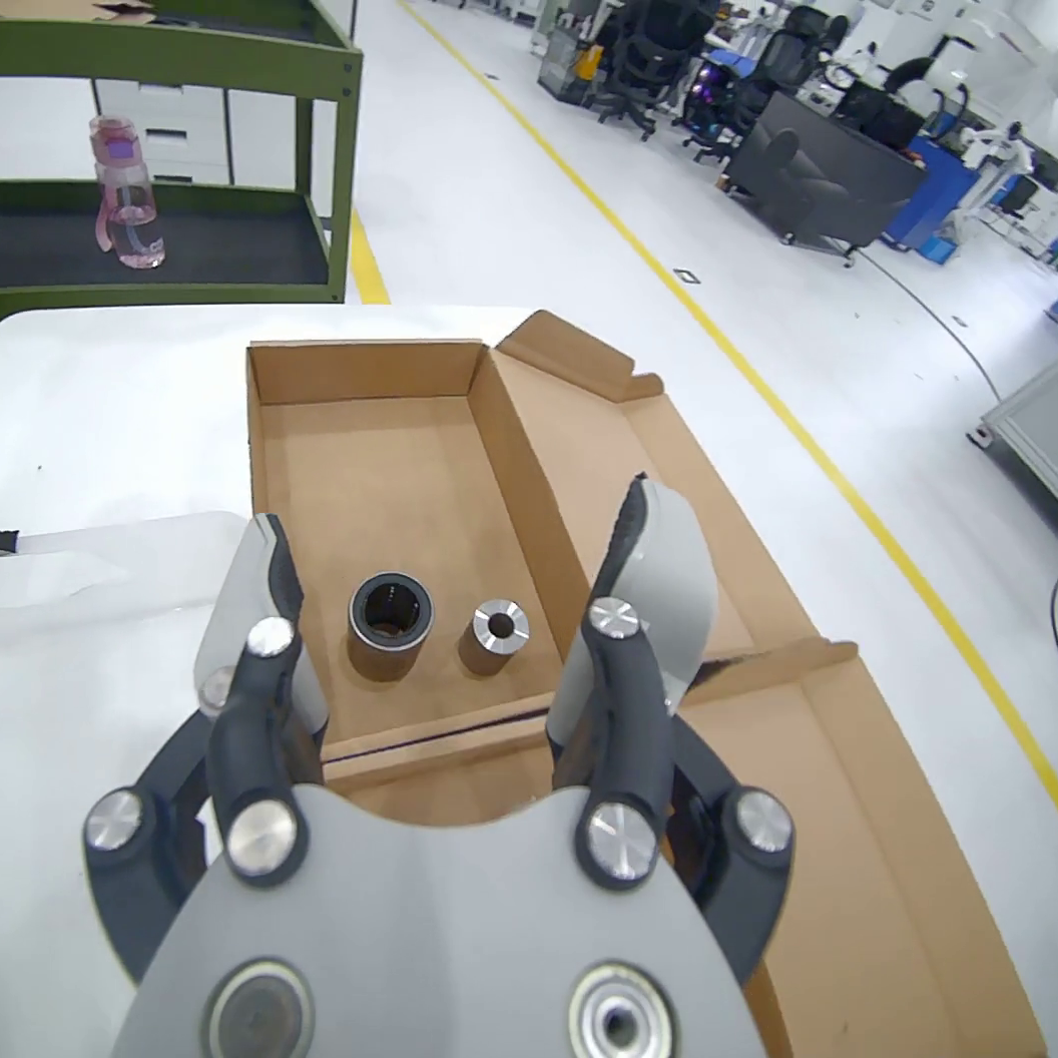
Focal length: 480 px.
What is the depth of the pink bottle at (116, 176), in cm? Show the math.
Actual size ≈ 21.9 cm
Edge pixels: (103, 116), (136, 268)
Size in the image = √((136 − 103)² + (268 − 116)²) = 156 px
Distance from the camera = focal length × actual size / size in the image = 480 × 21.9 / 156 = 67.4 cm
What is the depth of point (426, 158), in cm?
228.2
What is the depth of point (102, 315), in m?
0.469
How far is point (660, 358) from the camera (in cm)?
175.1
